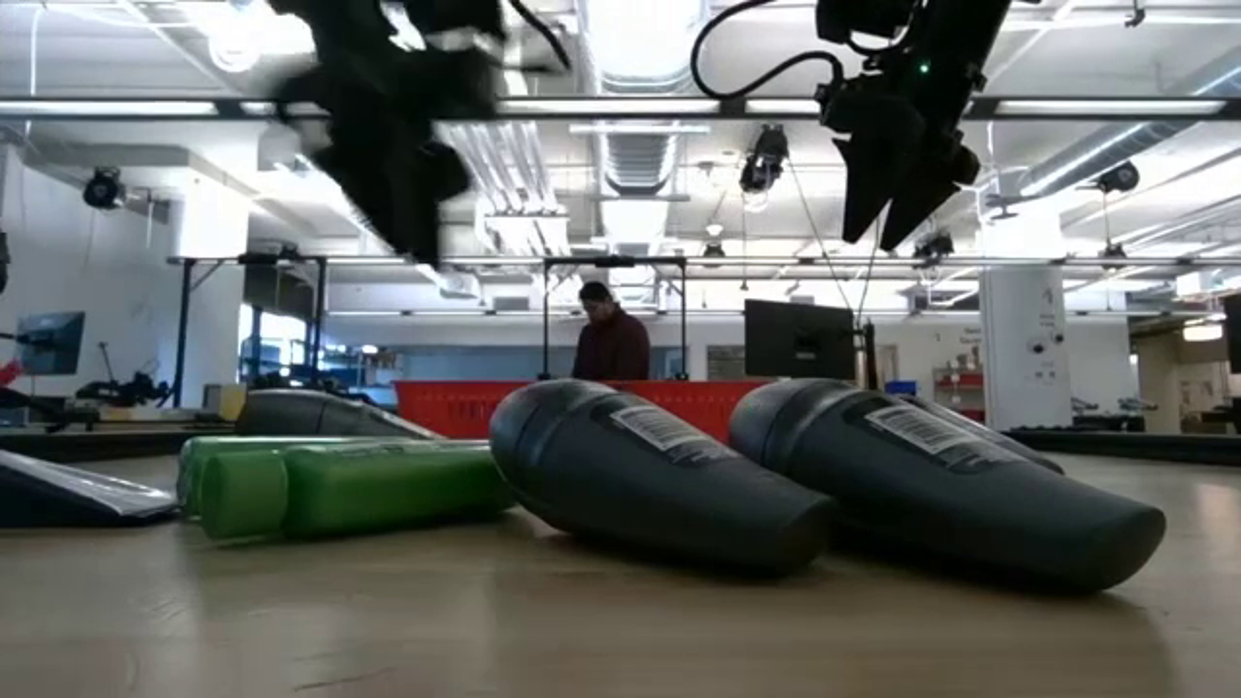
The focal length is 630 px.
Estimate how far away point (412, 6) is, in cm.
42.8
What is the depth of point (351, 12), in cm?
40.1
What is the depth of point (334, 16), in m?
0.399
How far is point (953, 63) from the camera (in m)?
0.461
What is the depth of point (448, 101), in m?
0.419
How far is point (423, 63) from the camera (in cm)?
39.5
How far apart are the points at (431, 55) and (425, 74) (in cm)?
1.3
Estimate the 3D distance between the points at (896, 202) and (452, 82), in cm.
38.3
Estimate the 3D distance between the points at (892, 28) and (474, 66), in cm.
34.0
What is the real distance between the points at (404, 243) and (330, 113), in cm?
8.1
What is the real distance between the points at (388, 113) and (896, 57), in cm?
37.9
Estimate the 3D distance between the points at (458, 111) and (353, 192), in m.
0.102
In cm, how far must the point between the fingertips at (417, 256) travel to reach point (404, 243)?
2.9
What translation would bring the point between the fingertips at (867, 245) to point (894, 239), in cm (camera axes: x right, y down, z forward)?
3.2, -0.9, 2.1
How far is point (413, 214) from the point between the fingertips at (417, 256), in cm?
4.9
